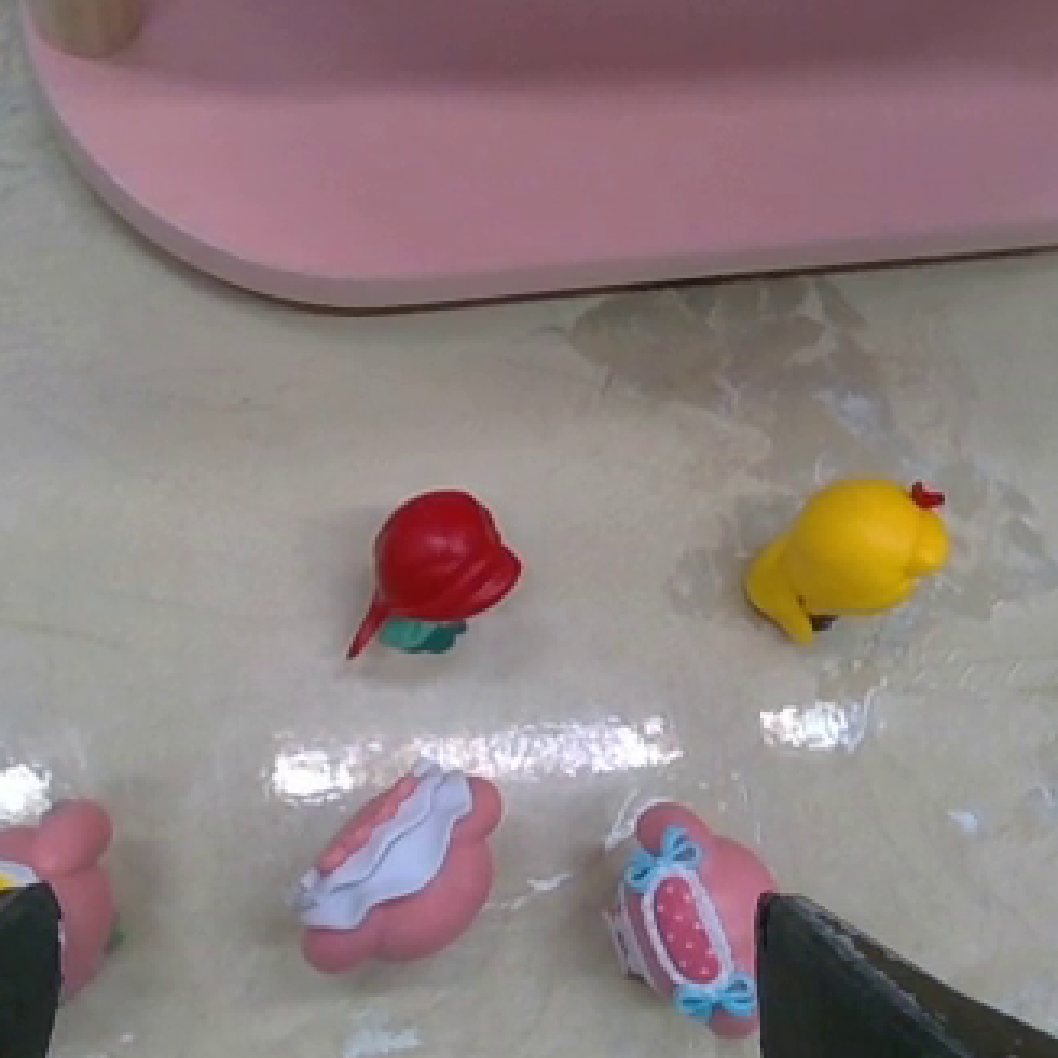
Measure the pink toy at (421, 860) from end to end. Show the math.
Physical span ~ 5.8 cm
Edges: (316, 965), (493, 789)
Apparent span = sqrt((493 - 316)**2 + (965 - 789)**2) = 250 px
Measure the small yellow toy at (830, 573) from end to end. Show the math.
Physical span ~ 5.4 cm
Edges: (778, 622), (923, 489)
Apparent span = sqrt((923 - 778)**2 + (622 - 489)**2) = 197 px
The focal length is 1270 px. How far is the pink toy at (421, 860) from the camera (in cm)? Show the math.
Distance = focal length * physical span / apparent span = 1270 * 5.8 / 250 = 29.5 cm
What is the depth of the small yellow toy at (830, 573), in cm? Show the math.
Distance = focal length * physical span / apparent span = 1270 * 5.4 / 197 = 34.8 cm
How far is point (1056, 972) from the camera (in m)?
0.366
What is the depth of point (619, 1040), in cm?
33.9
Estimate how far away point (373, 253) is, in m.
0.345
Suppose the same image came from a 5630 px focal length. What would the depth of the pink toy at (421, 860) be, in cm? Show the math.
Distance = focal length * physical span / apparent span = 5630 * 5.8 / 250 = 130.6 cm
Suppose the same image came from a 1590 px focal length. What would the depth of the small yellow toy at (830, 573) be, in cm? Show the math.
Distance = focal length * physical span / apparent span = 1590 * 5.4 / 197 = 43.6 cm
